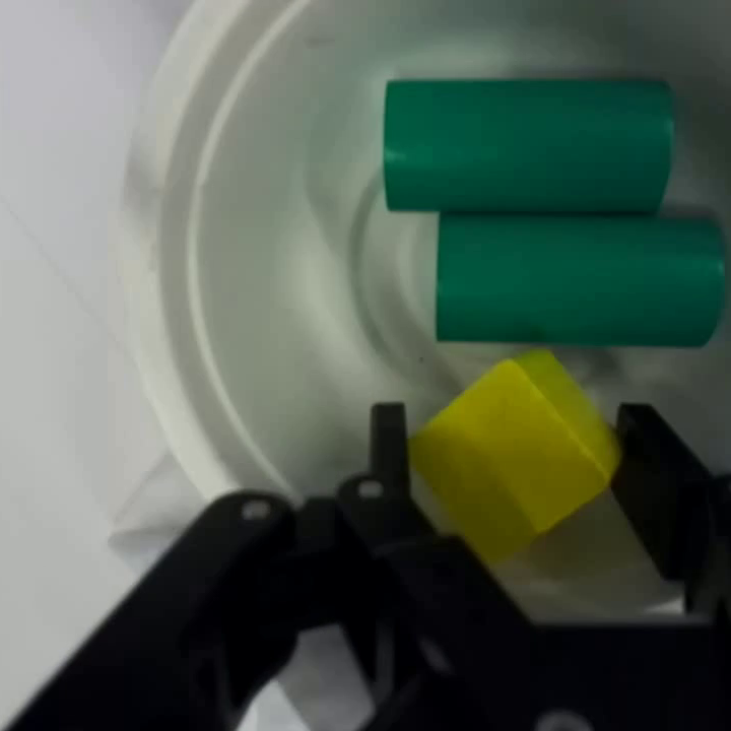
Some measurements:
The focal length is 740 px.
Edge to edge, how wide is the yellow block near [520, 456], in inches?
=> The width across the yellow block near [520, 456] works out to 1.6 in.
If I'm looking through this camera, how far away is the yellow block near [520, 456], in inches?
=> The yellow block near [520, 456] appears at a camera distance of 5.9 in.
